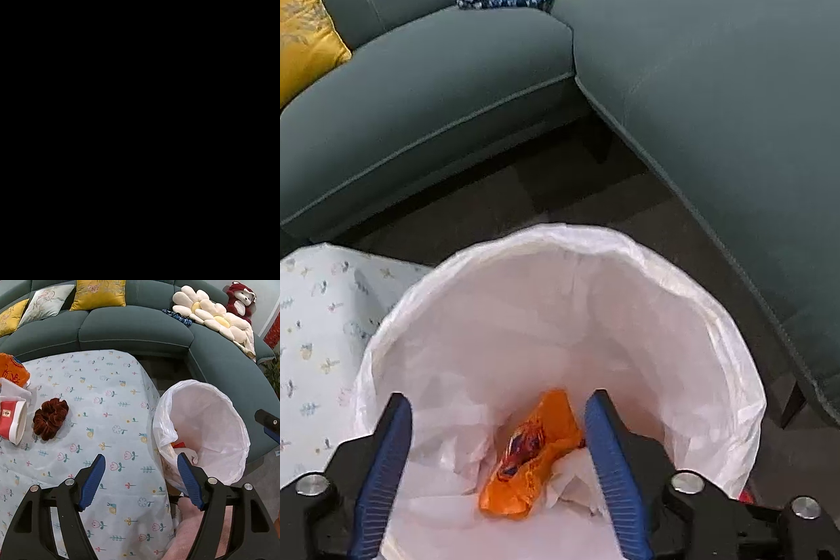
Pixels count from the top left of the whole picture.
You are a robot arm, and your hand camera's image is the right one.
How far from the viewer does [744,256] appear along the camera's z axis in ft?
1.401

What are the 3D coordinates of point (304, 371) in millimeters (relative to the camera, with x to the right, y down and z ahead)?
(-218, 79, 308)

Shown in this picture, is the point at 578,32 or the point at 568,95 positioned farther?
the point at 568,95

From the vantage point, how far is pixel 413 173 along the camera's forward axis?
2.518 feet

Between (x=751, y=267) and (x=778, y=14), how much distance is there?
490 millimetres

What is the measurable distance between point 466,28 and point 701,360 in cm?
82.0

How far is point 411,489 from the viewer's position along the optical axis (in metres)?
0.247

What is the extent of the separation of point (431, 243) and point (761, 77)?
806mm

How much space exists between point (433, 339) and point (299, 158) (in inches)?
24.39

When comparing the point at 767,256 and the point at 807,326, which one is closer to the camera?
the point at 807,326

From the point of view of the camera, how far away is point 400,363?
282 mm

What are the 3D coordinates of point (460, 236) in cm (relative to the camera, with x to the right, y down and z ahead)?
(-23.7, -10.6, 98.6)

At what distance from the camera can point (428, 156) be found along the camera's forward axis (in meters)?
0.750

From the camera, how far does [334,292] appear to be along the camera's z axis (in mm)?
355

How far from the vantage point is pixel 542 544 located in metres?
0.319

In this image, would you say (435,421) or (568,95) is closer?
(435,421)

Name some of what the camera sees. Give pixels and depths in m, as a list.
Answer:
- bin (733, 360): 0.222 m

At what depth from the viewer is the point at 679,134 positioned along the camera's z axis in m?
0.494
